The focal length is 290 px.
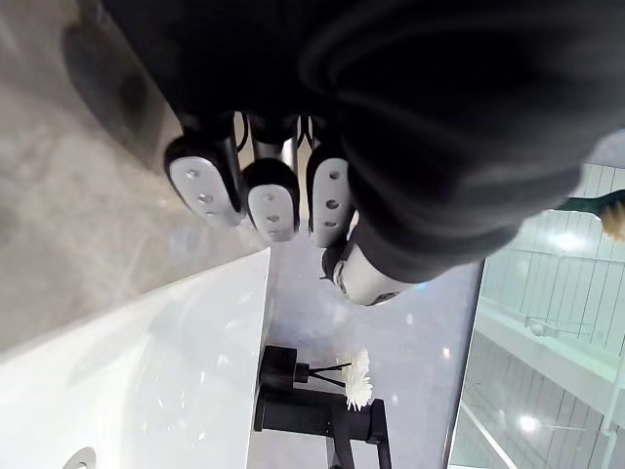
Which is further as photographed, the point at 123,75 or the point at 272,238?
the point at 272,238

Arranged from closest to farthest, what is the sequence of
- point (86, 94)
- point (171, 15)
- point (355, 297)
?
point (171, 15)
point (86, 94)
point (355, 297)

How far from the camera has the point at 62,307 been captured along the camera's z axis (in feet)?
0.35

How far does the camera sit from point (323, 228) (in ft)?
0.37

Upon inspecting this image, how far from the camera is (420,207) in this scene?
0.07 meters

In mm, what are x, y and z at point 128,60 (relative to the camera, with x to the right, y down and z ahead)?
(-61, -58, 93)

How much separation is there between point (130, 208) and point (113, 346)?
0.09m

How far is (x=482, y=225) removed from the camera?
0.07m

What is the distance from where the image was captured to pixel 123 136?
0.10m

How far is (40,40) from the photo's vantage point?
6.3 centimetres

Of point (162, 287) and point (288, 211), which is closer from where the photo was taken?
point (288, 211)

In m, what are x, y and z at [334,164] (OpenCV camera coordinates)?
(0.004, -0.023, 0.086)

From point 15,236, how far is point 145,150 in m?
0.05

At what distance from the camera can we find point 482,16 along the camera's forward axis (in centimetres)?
4.2

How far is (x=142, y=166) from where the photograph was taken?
0.11 meters

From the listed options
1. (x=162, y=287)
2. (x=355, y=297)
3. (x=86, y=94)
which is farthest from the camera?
(x=162, y=287)

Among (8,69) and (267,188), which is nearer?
(8,69)

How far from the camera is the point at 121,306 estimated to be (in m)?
0.14

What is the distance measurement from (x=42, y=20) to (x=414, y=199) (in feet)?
0.29

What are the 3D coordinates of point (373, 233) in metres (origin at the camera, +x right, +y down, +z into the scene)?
(0.014, -0.003, 0.081)

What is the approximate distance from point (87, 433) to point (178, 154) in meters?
0.18

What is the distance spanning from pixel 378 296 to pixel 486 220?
52mm

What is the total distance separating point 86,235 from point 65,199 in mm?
19
